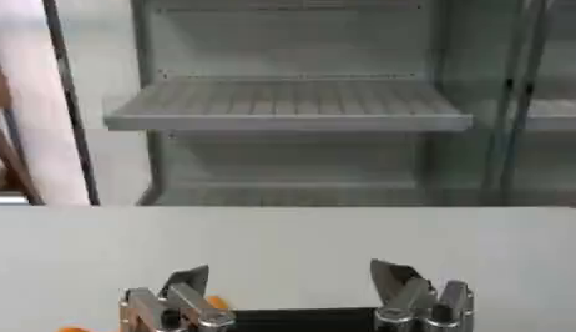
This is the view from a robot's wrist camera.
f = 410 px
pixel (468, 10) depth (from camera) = 1.0m
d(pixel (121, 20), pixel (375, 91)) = 0.8m
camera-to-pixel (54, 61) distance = 1.6m
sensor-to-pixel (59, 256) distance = 0.4m
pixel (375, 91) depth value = 1.2m
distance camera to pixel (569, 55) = 1.3m
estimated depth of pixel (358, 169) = 1.4m
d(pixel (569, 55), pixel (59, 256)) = 1.5m
